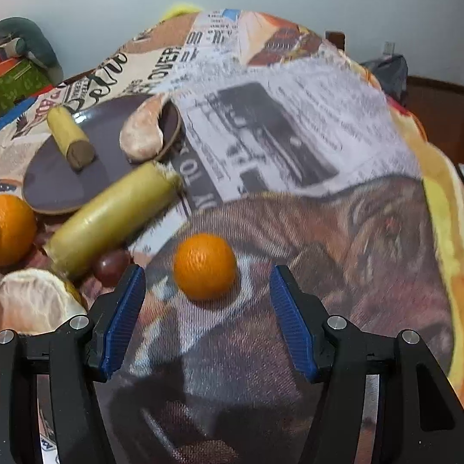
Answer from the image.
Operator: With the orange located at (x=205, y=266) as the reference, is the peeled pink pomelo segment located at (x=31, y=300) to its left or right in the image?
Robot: left
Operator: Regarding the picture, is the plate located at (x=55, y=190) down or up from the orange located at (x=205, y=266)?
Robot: up
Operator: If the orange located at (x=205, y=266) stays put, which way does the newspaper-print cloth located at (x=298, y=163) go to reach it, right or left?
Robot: left
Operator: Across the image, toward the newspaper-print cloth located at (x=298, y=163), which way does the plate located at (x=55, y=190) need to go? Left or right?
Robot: right
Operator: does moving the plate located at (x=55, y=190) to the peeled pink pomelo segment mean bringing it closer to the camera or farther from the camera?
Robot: closer
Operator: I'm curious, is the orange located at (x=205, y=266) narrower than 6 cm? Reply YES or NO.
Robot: YES
